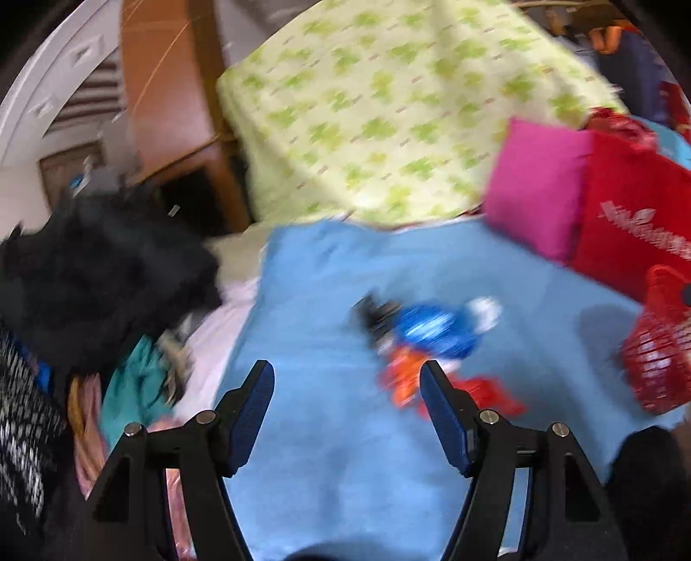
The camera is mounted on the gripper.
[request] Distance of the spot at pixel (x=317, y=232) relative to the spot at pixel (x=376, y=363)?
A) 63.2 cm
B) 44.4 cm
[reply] B
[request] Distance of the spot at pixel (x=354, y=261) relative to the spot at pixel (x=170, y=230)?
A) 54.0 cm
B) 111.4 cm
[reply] A
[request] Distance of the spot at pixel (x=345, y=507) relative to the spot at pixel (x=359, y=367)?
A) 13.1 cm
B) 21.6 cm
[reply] B
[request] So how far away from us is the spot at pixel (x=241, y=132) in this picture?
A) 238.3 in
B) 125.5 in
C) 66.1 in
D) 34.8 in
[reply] D
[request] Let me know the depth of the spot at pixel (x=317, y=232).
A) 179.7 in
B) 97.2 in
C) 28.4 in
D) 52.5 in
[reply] C
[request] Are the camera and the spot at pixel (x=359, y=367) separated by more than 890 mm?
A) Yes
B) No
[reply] B
